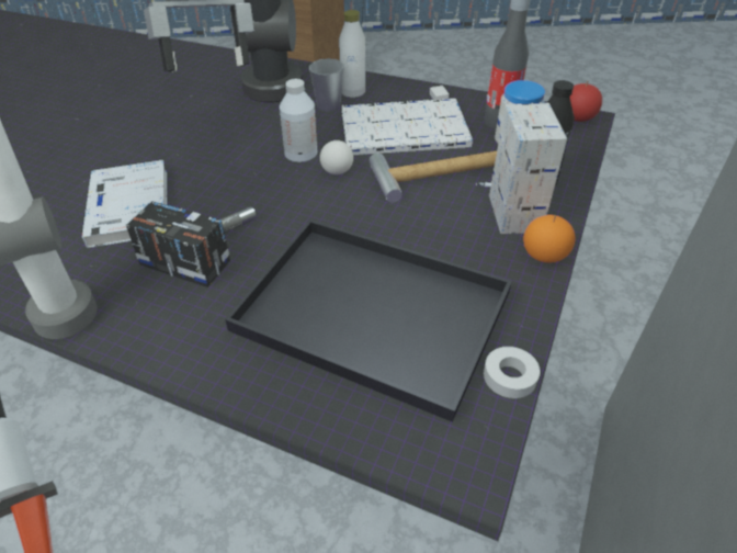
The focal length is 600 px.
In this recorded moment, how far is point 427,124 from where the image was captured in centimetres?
115.3

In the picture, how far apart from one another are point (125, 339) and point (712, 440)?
2.515 ft

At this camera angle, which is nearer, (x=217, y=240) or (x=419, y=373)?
(x=419, y=373)

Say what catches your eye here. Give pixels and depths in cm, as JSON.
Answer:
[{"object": "bottle", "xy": [508, 59], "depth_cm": 107.1}, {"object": "ball", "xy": [337, 157], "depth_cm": 102.1}, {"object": "book", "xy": [405, 126], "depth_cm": 114.8}]

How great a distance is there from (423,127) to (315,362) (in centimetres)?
57.4

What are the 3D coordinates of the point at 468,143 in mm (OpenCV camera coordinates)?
(182, -243, 1116)

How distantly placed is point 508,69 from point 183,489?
1.291 m

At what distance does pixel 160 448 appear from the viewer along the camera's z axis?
65.66 inches

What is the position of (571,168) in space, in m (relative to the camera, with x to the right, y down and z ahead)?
(0.350, -0.186, 1.072)

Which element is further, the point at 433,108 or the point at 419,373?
the point at 433,108

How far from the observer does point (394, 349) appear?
78.1 centimetres

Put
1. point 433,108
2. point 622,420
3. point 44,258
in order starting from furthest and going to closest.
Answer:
point 622,420 > point 433,108 > point 44,258

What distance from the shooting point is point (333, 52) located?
2.678m

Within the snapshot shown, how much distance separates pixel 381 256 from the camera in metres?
0.907

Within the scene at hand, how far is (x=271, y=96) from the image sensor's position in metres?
1.236

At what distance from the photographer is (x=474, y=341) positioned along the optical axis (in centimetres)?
79.1

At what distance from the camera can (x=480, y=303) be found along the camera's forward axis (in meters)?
0.839

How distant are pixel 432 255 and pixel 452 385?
0.780 feet
